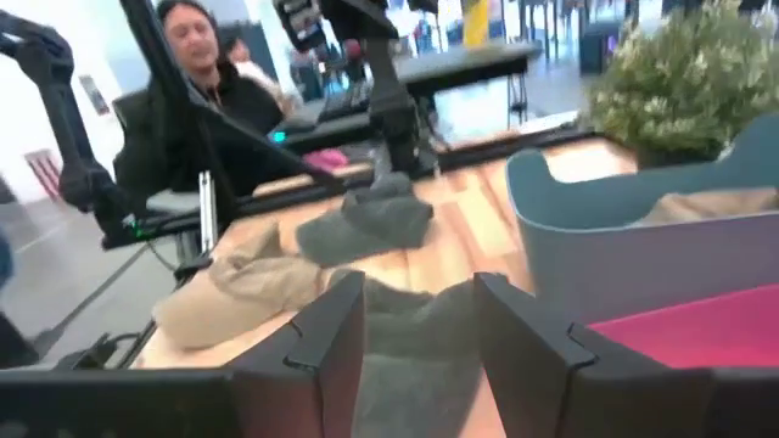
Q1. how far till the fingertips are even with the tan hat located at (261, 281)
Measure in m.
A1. 0.333

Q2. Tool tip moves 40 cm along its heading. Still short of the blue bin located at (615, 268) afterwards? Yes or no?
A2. no

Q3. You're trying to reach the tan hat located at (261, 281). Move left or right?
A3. left

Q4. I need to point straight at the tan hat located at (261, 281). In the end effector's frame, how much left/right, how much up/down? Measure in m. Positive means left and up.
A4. (0.167, -0.186)

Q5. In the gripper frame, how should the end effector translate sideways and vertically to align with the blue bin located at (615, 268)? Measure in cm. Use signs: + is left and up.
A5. (-15.1, -7.4)

